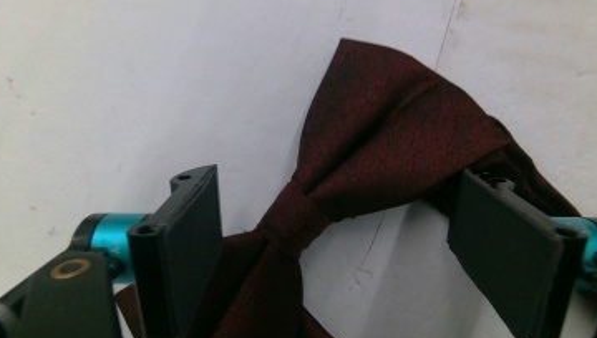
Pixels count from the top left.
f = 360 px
[INFO] camera range to pixel (357, 262): 11.4 cm
[INFO] camera depth of pixel (319, 211): 8.8 cm
[INFO] pixel (589, 211) camera depth: 10.8 cm
[INFO] estimated depth of pixel (364, 95): 9.3 cm
[INFO] pixel (352, 10) → pixel (364, 95) length: 5.1 cm
[INFO] larger camera distance pixel (408, 309) or pixel (246, 304): pixel (408, 309)
[INFO] pixel (352, 10) z-depth: 12.8 cm
[INFO] distance between pixel (319, 211) and pixel (357, 262): 3.5 cm
